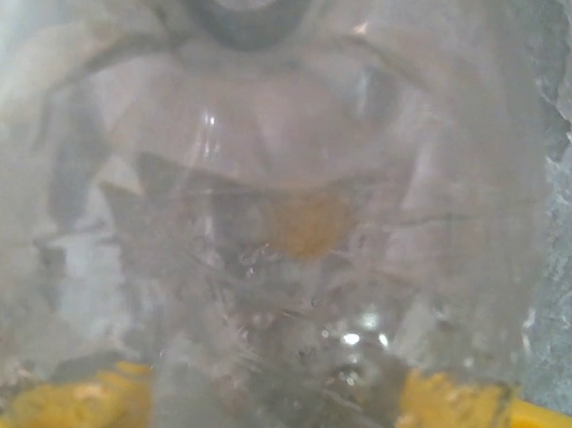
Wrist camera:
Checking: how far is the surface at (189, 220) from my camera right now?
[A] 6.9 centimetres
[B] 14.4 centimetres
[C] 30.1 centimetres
B
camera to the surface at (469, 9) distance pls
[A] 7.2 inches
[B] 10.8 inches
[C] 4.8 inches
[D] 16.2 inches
C
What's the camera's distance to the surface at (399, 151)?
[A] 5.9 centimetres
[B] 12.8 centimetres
B
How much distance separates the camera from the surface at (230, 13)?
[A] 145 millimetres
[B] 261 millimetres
A
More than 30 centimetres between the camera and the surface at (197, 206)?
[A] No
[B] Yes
A
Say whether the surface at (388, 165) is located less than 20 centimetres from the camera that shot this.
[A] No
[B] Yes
B
